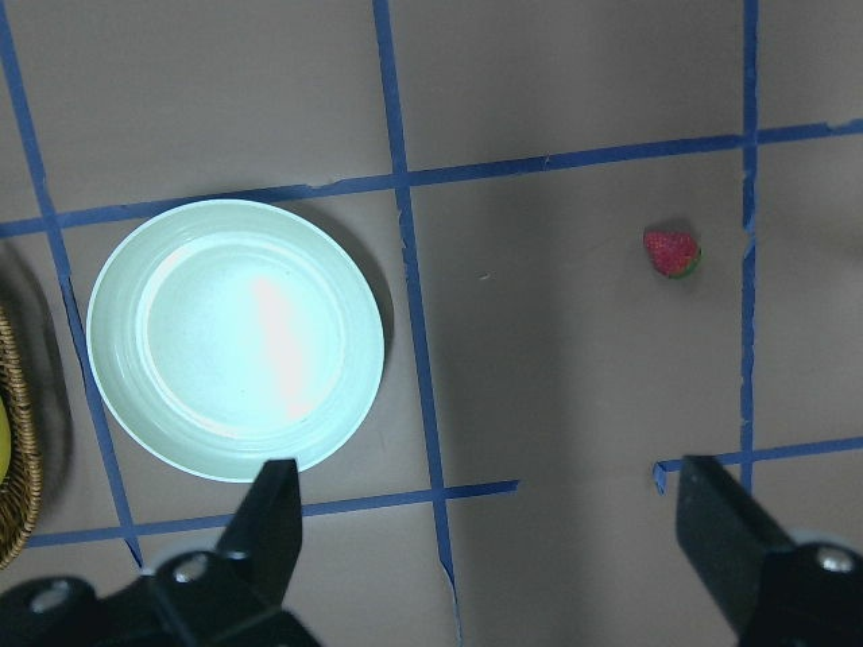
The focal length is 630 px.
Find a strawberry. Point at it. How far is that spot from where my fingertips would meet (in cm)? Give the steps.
Where the fingertips would meet: at (487, 474), depth ≈ 15.9 cm
Strawberry: at (672, 250), depth ≈ 41.8 cm
Forward = object depth - fingertip depth = 41.8 - 15.9 = 25.9 cm
Right of the fingertips ≈ 14.1 cm
Down from the fingertips ≈ -8.6 cm
Distance = √(forward² + right² + down²) = √(25.9² + 14.1² + (-8.6)²) = 30.7 cm
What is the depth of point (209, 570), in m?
0.099
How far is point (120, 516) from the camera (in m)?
0.479
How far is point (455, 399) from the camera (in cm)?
46.6
